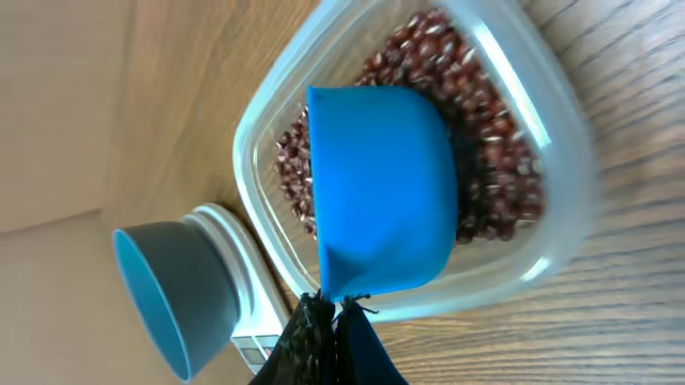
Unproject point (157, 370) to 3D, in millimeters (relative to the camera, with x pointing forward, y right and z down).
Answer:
(981, -518, 513)

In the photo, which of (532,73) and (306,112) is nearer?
(532,73)

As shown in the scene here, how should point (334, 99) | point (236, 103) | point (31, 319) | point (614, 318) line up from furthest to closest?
point (31, 319)
point (236, 103)
point (614, 318)
point (334, 99)

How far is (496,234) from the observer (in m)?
0.131

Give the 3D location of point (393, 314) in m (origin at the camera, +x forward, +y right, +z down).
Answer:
(0.151, 0.023, 0.054)

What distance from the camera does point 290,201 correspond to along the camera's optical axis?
0.679 feet

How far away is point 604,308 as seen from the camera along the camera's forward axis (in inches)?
6.07

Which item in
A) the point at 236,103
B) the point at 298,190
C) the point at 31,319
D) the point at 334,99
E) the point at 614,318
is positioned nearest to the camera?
the point at 334,99

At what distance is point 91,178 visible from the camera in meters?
0.807

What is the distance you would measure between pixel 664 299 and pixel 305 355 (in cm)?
15.7

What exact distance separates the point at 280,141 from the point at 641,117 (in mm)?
160

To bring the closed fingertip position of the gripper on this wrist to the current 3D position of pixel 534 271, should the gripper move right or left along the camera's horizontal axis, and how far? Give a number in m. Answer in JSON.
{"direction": "right", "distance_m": 0.056}

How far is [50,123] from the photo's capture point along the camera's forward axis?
563 millimetres

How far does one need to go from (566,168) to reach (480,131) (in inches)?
1.74

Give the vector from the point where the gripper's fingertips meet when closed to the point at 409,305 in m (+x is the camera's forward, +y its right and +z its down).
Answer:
(0.047, 0.029, 0.012)

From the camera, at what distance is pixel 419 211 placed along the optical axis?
11.0 centimetres

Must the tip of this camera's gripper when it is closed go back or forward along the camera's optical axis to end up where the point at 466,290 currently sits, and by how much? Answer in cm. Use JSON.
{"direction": "forward", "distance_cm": 2.7}

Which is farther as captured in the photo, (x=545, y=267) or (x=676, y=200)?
(x=676, y=200)

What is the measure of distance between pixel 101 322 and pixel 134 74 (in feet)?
2.587

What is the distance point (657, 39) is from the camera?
11.9cm

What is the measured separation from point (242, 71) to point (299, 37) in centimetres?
18.1

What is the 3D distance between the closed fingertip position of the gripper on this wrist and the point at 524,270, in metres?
0.056

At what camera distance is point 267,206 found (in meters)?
0.200

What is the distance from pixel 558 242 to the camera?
9.2 cm

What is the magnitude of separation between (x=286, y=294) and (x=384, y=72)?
0.269 meters

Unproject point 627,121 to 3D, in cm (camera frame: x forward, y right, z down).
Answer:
(13.0, 10.9, -2.6)

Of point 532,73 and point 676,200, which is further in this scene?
point 676,200
